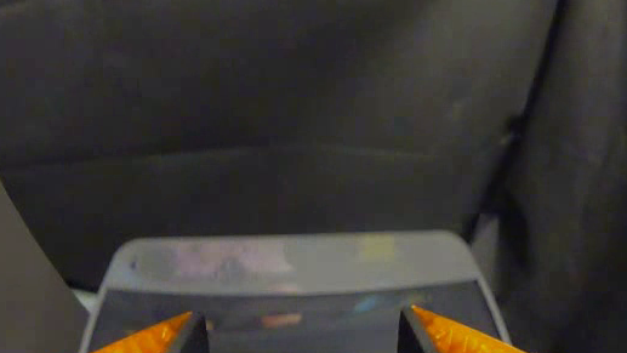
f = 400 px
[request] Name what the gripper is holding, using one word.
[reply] Nothing
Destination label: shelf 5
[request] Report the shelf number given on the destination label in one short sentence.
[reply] The destination is shelf 5.
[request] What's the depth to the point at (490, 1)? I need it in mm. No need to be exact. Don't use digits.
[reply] Six hundred twenty-nine millimetres
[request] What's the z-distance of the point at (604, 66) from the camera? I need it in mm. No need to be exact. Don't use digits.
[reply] Five hundred seventy-six millimetres
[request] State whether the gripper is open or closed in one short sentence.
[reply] The gripper is open.
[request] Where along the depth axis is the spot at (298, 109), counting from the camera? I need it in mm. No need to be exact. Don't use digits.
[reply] Seven hundred twenty millimetres
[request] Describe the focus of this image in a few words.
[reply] Blurry and out of focus
